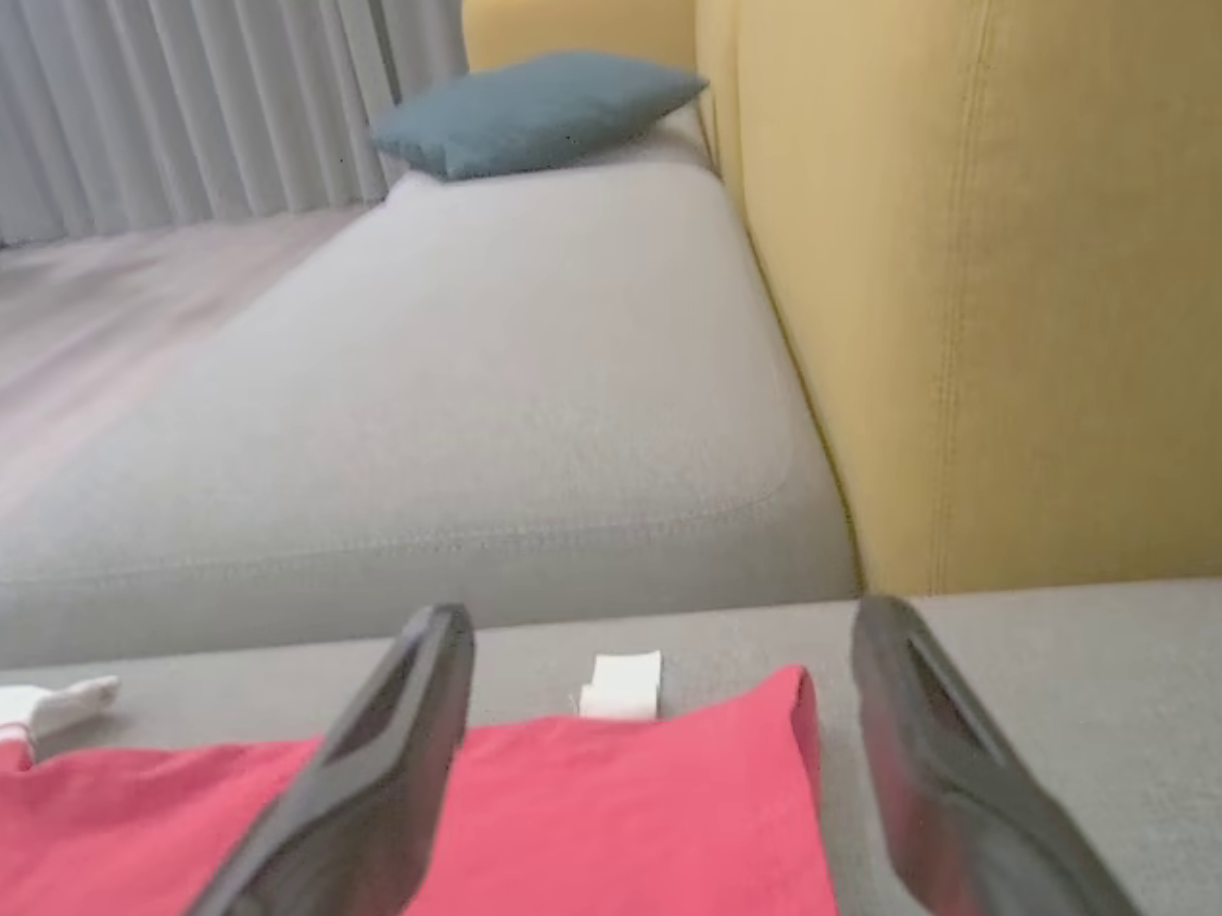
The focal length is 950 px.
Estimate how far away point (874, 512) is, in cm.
54.5
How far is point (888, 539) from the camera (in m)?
0.54
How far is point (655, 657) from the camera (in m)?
0.36
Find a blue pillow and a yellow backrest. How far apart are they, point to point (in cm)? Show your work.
Blue pillow: at (524, 116), depth ≈ 148.6 cm
Yellow backrest: at (1174, 52), depth ≈ 35.2 cm
Gap in the image plane ≈ 64.0 cm
Depth gap = 148.6 − 35.2 = 113.4 cm
Distance = √(gap in the image plane² + depth gap²) = √(64.0² + 113.4²) = 130.2 cm
